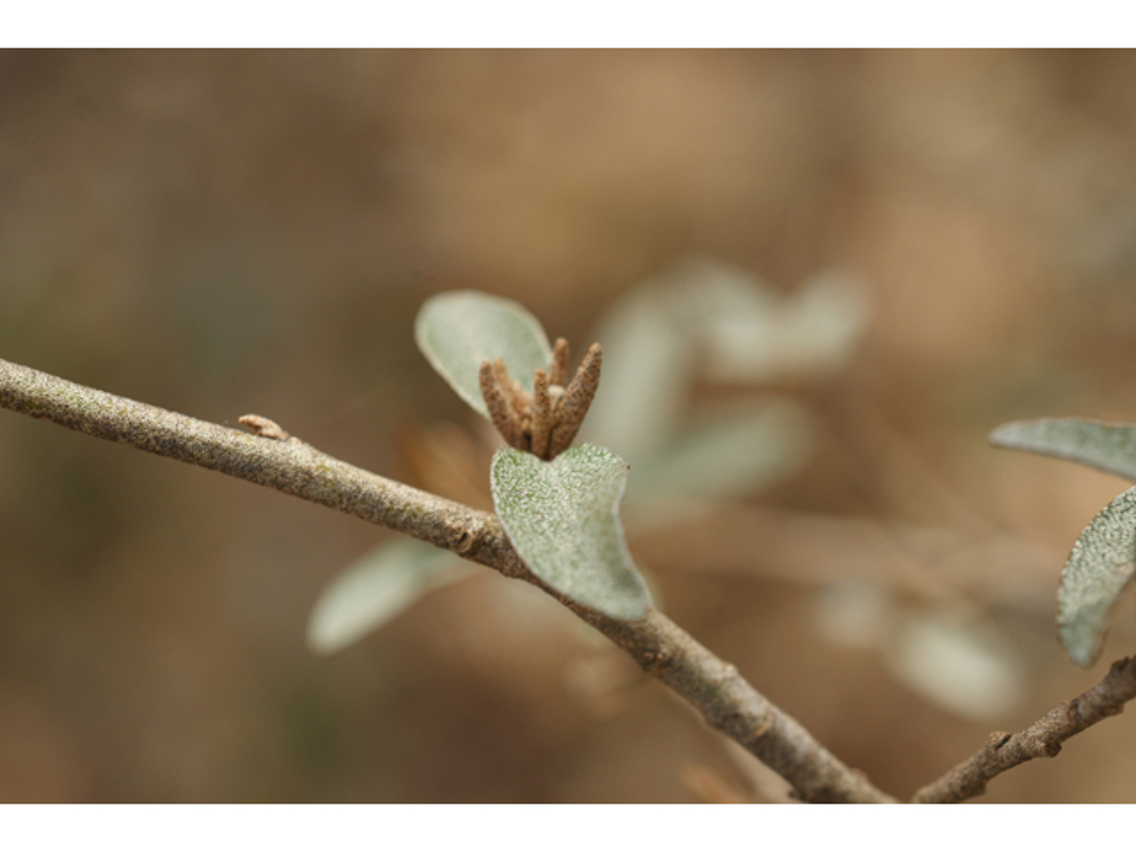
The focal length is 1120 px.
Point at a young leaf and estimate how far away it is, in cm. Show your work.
Pixel: (570, 524)
Edge pixels: (512, 448), (632, 618)
Apparent span = √((632 - 512)² + (618 - 448)²) = 208 px
True span ≈ 1.6 cm
Distance from the camera = focal length × true span / apparent span = 1120 × 1.6 / 208 = 8.6 cm
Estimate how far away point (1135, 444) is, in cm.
8.9
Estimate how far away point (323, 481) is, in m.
0.090
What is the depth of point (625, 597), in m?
0.080
